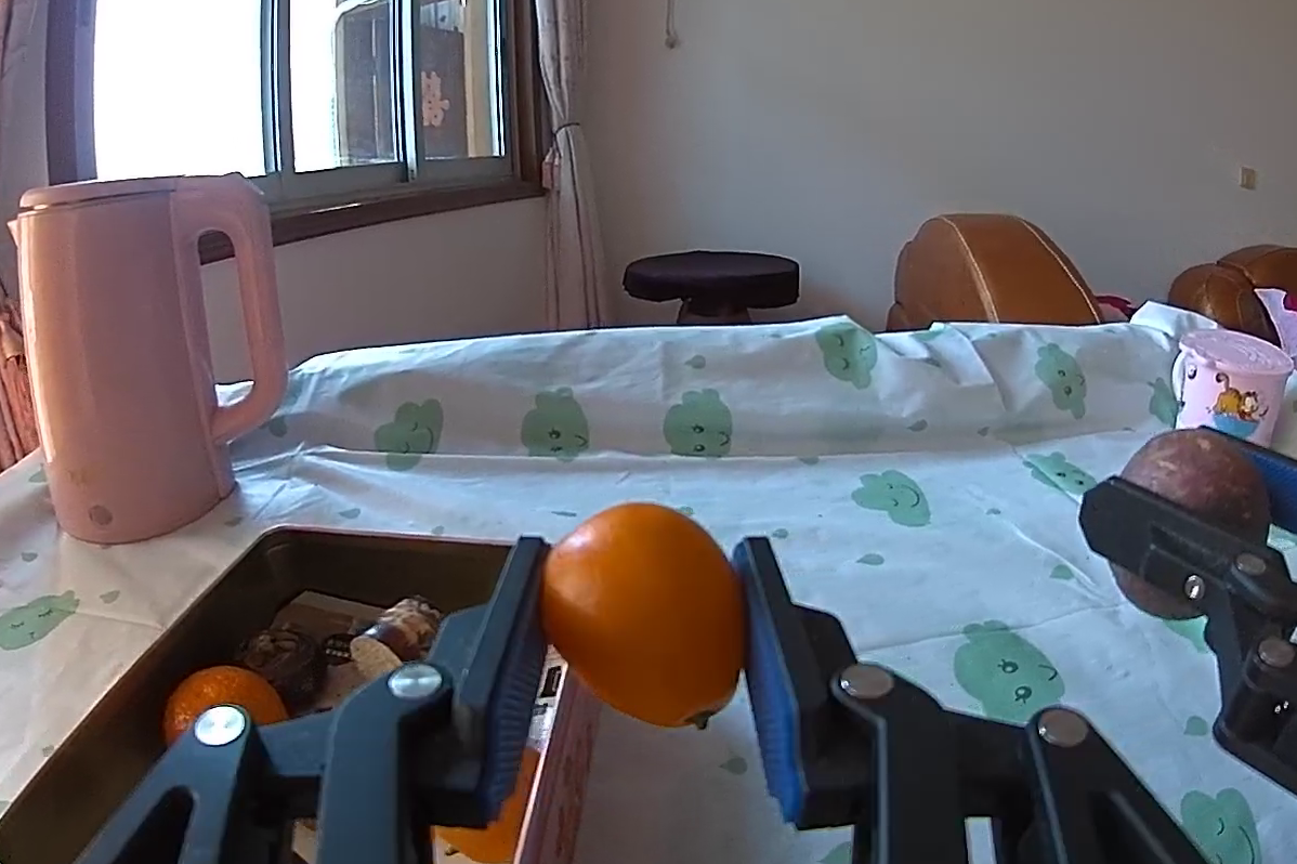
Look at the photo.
To bring the camera into contact with one of the smaller orange at <495, 848> or the orange fruit at <639, 593>, which needs more travel? Answer: the smaller orange
A horizontal scan of the image sees the pink kettle before the orange fruit at <639, 593>. At which edge, left or right, does the scan finish? Answer: right
To put the pink kettle dead centre, is aiming the camera a bit more to the right the correct fix? Answer: no
If a grayscale depth render shows close things white and distant things black, which would be blacker, the pink kettle or the orange fruit at <639, 593>? Answer: the pink kettle
To bring the camera into contact with one of the pink kettle or the dark brown round fruit at <1199, 471>, which needs less travel? Answer: the dark brown round fruit
In the camera's view, should the gripper head left or right to get from the orange fruit at <639, 593> to the dark brown round fruit at <1199, 471>? Answer: right
